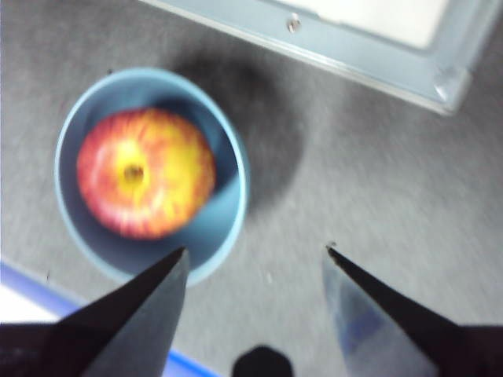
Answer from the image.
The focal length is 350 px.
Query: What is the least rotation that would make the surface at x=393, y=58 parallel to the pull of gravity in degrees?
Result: 60 deg
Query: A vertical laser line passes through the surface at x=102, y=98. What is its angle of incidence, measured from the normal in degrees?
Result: 73 deg
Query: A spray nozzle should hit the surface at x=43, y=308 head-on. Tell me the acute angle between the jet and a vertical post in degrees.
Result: 7 deg
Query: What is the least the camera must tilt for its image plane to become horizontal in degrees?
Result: 19 deg
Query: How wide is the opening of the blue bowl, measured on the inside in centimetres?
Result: 11 cm
